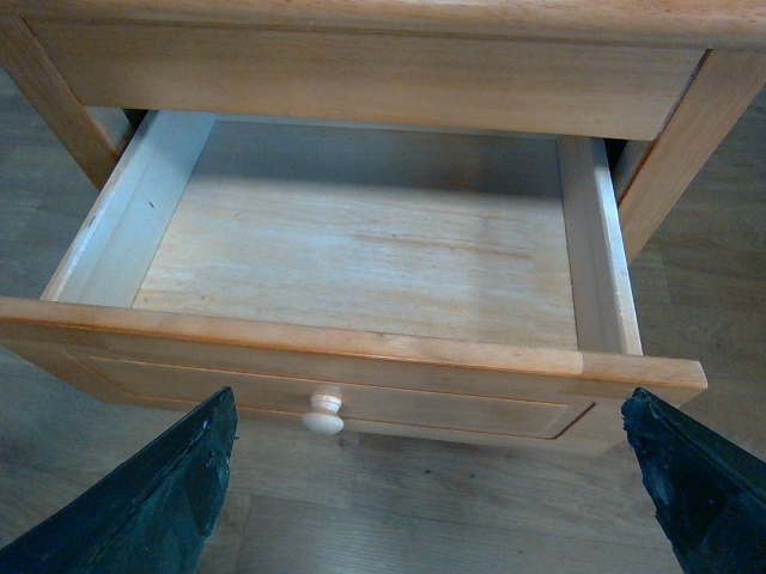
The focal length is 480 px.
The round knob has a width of 0.8 inches.
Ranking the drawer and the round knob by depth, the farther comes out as the round knob.
